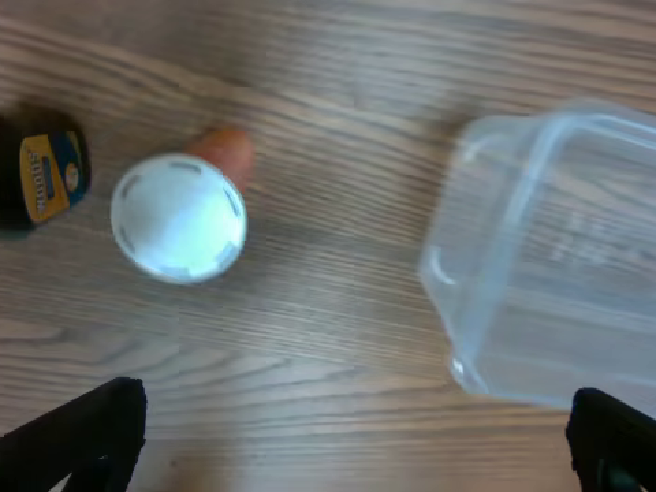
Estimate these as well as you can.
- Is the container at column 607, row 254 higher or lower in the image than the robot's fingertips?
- The container at column 607, row 254 is higher in the image.
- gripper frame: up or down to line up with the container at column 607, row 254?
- To aim directly at the container at column 607, row 254, the end effector must shift, in its own frame, down.
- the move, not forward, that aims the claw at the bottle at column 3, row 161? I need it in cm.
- Lining the jaws up with the bottle at column 3, row 161 requires a translation of 13.0 cm to the left and 2.9 cm up.
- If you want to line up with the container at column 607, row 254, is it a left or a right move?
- The lateral correction needed for the container at column 607, row 254 is to the right.
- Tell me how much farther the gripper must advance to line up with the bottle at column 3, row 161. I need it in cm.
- Along the gripper's pointing direction, the bottle at column 3, row 161 lies ahead of the fingertips by 8.9 cm.
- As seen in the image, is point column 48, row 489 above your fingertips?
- No.
